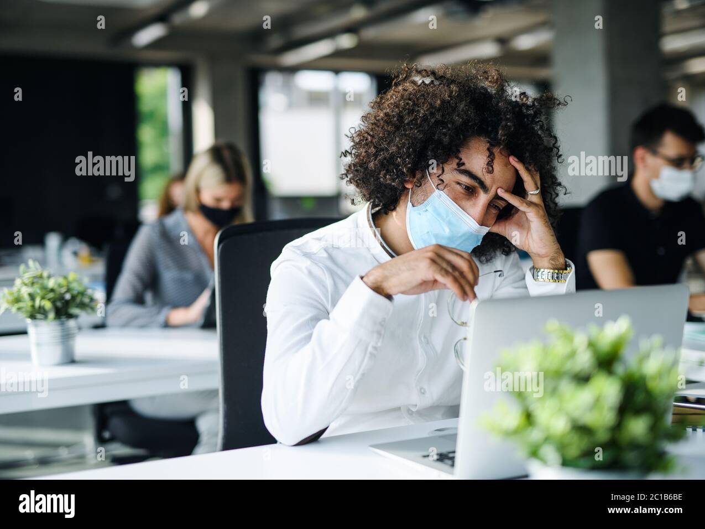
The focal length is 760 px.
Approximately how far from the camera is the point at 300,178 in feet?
37.2

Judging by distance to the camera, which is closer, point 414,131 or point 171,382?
point 414,131

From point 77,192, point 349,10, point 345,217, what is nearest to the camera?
point 345,217

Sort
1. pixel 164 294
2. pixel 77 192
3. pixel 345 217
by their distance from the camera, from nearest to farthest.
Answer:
1. pixel 345 217
2. pixel 164 294
3. pixel 77 192

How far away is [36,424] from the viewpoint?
4.37 m

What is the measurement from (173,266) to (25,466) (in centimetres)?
138

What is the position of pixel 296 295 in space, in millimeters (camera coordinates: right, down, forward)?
(-109, 61, 1476)

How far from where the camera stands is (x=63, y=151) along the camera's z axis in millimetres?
9421

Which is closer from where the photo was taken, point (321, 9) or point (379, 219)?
point (379, 219)

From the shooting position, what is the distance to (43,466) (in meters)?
3.65

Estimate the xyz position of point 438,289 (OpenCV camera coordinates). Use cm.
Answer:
(15, 4, 136)

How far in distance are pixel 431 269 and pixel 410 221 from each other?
36cm

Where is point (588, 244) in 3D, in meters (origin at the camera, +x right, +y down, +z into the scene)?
(0.94, -0.08, 3.05)

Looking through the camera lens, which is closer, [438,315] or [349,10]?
[438,315]

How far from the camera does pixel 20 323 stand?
3266 mm

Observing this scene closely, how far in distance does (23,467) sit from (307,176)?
812cm

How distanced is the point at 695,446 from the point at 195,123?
31.8 feet

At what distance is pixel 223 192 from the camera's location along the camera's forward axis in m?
3.13

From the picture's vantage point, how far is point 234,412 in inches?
70.3

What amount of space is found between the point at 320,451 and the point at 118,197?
9042 millimetres

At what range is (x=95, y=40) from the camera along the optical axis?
9469 millimetres

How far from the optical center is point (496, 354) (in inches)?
40.3

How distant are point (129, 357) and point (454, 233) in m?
1.19
